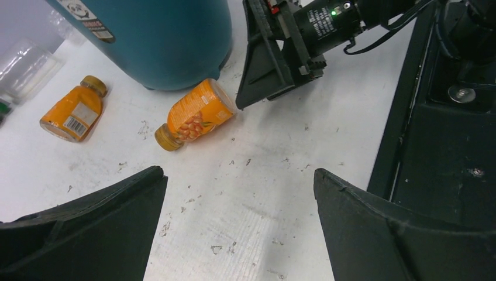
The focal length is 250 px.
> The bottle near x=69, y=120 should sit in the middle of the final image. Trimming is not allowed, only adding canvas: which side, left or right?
Left
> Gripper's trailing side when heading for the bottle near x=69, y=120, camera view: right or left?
Right
